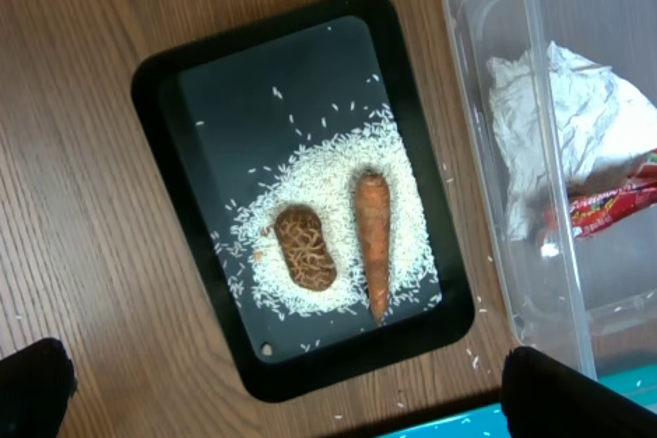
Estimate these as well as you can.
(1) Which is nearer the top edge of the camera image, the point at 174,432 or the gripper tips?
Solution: the gripper tips
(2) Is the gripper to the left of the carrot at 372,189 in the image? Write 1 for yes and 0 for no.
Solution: 1
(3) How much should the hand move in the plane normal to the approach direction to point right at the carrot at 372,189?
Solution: 0.062 m to the right, 0.065 m down
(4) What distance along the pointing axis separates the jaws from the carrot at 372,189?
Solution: 0.235 m
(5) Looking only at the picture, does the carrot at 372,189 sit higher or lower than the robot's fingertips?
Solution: higher
